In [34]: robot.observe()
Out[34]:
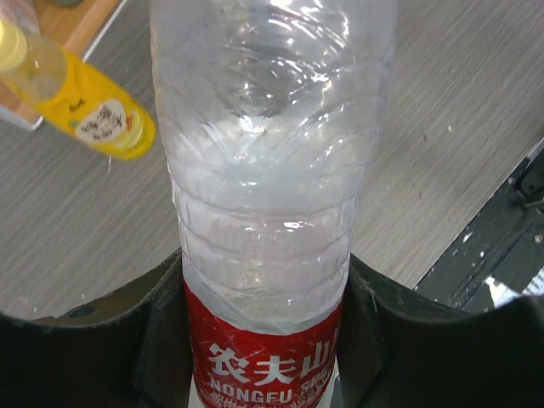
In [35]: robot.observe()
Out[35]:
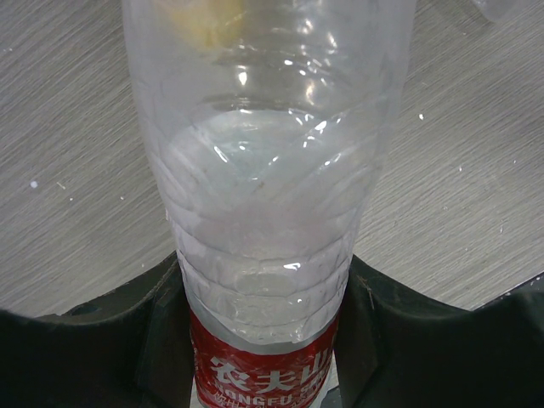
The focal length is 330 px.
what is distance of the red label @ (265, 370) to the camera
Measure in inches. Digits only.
2.6
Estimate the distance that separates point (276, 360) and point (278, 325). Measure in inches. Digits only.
0.3
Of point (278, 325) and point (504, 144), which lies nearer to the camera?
point (278, 325)
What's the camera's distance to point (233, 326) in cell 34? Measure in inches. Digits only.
3.5
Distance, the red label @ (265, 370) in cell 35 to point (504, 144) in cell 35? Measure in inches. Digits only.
13.2
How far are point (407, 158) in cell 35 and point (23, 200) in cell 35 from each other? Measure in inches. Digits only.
15.5
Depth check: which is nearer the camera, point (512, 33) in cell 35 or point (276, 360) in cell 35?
point (276, 360) in cell 35
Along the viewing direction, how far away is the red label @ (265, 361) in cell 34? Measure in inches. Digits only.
3.6
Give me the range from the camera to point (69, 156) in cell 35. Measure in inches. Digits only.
13.4
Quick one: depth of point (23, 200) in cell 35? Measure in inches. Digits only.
13.7
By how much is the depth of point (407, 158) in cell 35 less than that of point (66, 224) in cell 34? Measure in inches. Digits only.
2.8
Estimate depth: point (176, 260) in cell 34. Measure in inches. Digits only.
4.5
